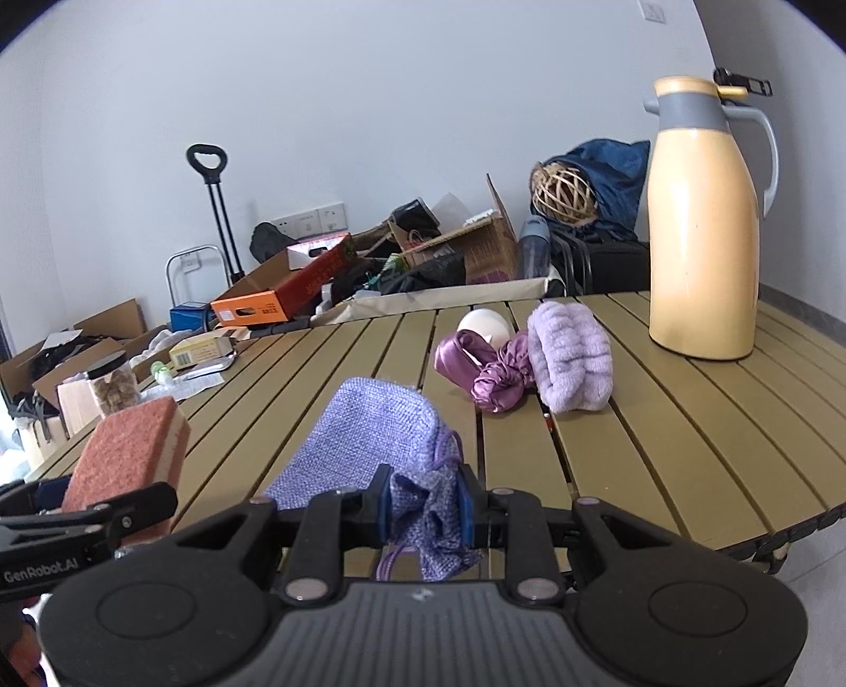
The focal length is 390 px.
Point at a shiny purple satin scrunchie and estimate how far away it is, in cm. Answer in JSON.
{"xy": [497, 380], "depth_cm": 32.3}
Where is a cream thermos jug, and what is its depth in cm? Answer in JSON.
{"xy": [700, 192], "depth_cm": 29.0}
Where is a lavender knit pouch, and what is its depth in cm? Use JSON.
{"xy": [374, 423], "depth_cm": 18.2}
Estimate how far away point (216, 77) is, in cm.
95.6
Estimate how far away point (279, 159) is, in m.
1.095
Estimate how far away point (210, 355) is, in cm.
64.8
